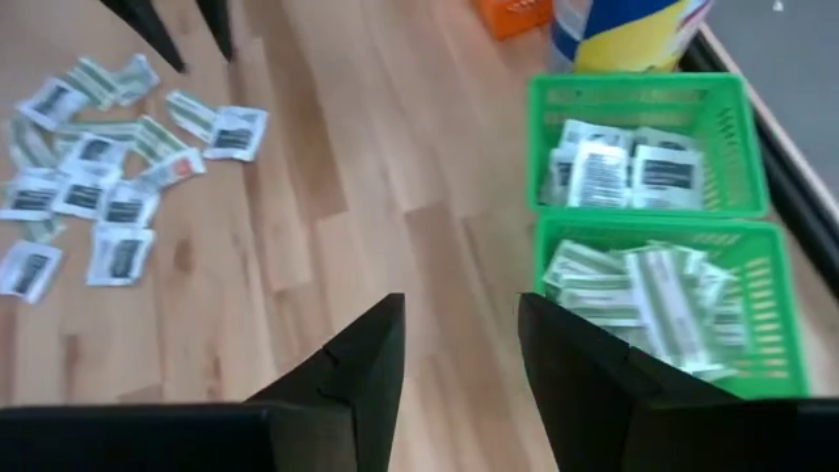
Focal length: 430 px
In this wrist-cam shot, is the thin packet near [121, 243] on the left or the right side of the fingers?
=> The thin packet near [121, 243]? left.
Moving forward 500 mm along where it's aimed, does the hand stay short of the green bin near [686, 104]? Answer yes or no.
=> No.
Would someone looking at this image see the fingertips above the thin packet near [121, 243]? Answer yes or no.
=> No.
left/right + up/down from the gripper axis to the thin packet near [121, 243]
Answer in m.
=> It's 0.288 m left and 0.085 m down.
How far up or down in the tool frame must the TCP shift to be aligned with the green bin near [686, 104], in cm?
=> It's 3.6 cm up.
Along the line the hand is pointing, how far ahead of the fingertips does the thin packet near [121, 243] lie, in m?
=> 0.256 m in the pointing direction.
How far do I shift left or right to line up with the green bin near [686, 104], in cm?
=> Looks like 19.1 cm right.
